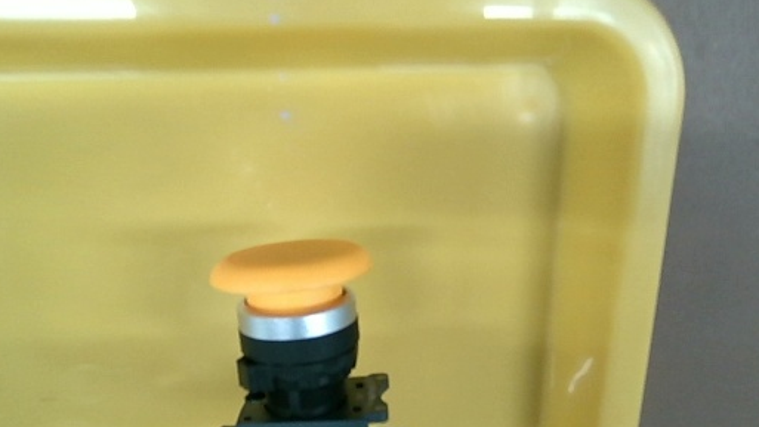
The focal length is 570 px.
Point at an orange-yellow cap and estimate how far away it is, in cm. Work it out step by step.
Position in the image: (286, 277)
Edge pixels: (215, 286), (367, 269)
Apparent size = sqrt((367 - 215)**2 + (286 - 269)**2) = 153 px
True size ~ 3.8 cm
Distance from the camera = focal length * true size / apparent size = 570 * 3.8 / 153 = 14.2 cm
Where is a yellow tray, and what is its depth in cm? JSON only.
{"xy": [92, 133], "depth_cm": 18.9}
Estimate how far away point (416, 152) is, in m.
0.201
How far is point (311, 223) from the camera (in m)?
0.205
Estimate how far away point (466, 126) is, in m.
0.200
